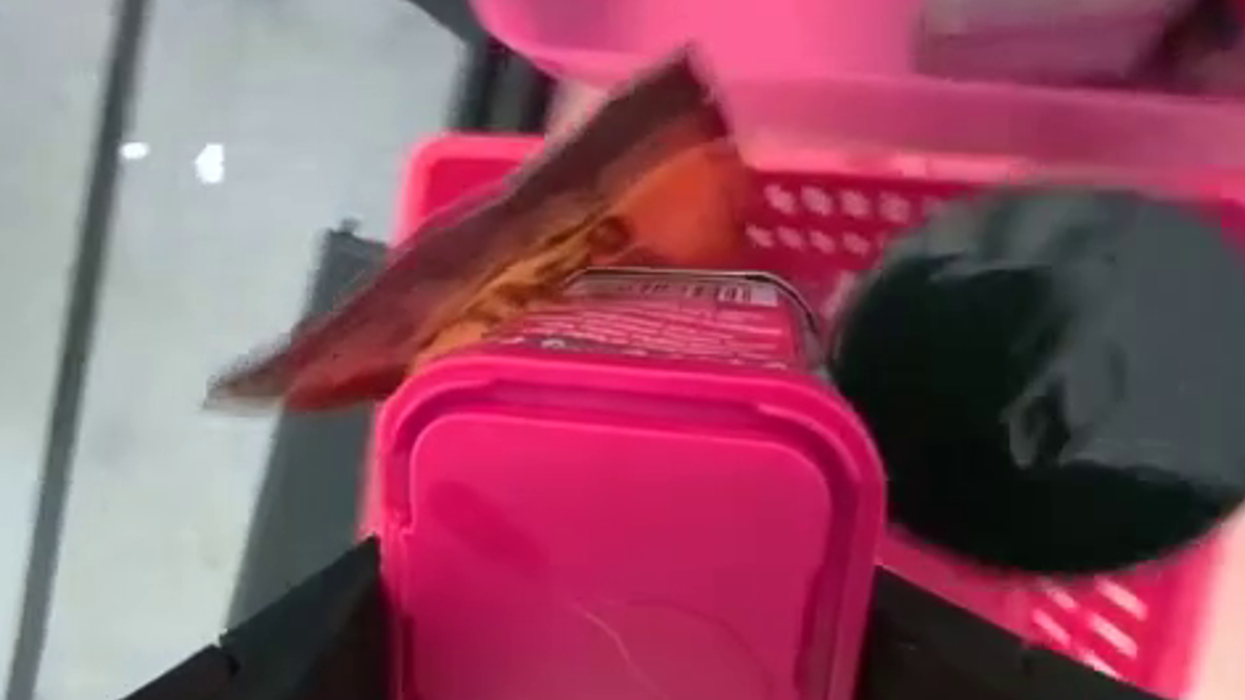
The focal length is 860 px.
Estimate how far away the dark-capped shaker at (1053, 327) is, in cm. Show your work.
Actual span: about 4.1 cm
Endpoints: (994, 194), (1156, 559)
Apparent span = sqrt((1156 - 994)^2 + (559 - 194)^2) = 399 px
Depth = focal length * actual span / apparent span = 860 * 4.1 / 399 = 8.8 cm
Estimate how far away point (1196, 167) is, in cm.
13.4
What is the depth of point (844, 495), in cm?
7.3
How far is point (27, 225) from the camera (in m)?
1.526
